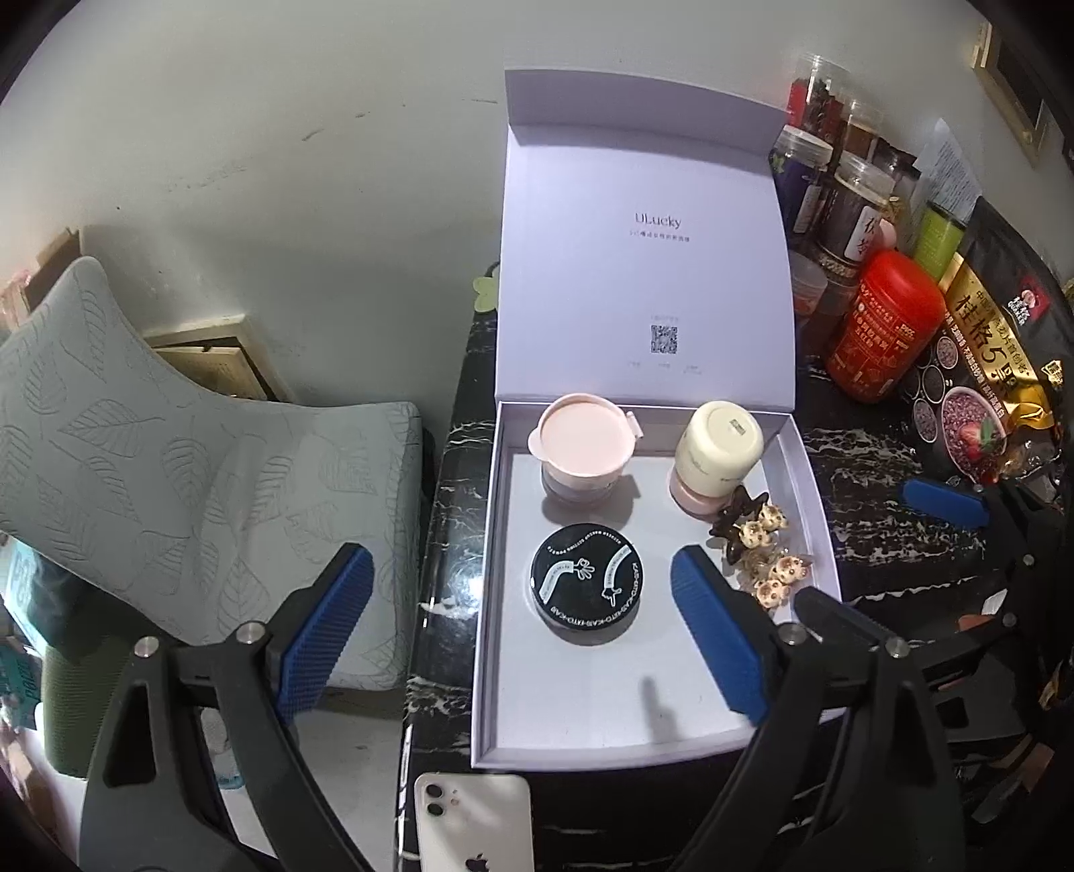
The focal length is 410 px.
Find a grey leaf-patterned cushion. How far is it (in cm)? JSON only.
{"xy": [168, 463], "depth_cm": 43.8}
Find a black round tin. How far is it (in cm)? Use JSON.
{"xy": [586, 582], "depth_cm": 21.6}
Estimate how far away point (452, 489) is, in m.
0.286
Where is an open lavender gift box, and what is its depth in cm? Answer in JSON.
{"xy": [494, 604], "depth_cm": 23.1}
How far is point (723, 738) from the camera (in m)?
0.179
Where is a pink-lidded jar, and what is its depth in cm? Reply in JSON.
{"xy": [582, 448], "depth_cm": 22.4}
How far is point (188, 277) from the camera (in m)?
0.430
